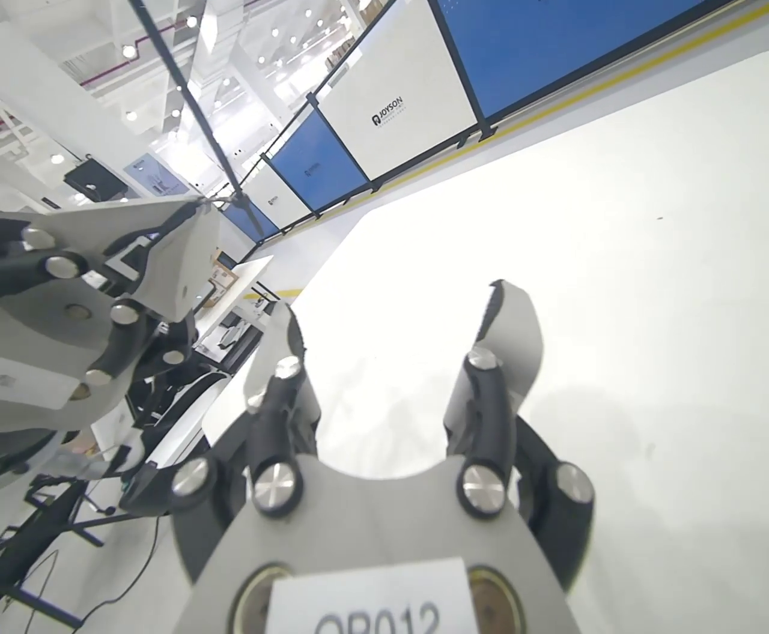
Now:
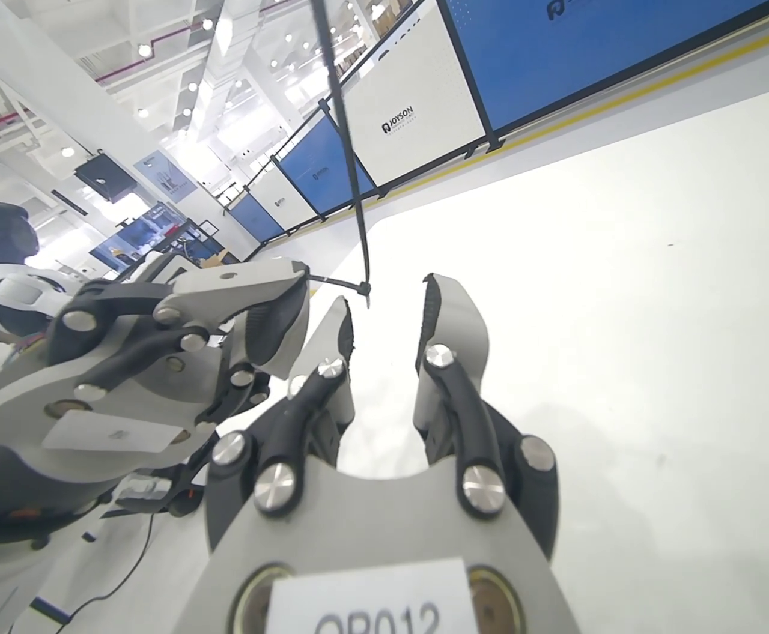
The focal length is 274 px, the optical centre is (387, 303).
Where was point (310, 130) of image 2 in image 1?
[300, 125]
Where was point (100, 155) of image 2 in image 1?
[88, 161]
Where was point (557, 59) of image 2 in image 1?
[547, 41]
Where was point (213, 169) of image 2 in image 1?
[205, 170]
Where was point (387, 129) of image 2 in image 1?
[377, 121]
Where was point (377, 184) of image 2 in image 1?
[370, 177]
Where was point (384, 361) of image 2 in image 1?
[370, 353]
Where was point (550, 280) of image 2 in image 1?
[535, 261]
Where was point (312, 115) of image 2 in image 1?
[301, 110]
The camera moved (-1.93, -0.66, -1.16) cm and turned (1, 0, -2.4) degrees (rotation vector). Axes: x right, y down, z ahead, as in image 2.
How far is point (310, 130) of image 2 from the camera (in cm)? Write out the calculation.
Match in image 1: (300, 125)
Lens distortion: small
Corrected for the turn = (300, 125) rotated by (-1, 0, 2.4) degrees = (308, 128)
Parallax in x = 308 − 310 = -2 px, too small to triangulate
Depth by eye ≈ 268.2 cm
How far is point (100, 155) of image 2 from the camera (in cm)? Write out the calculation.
Match in image 1: (88, 161)
Lens distortion: too large to triangulate
Depth by eye ≈ 372.7 cm
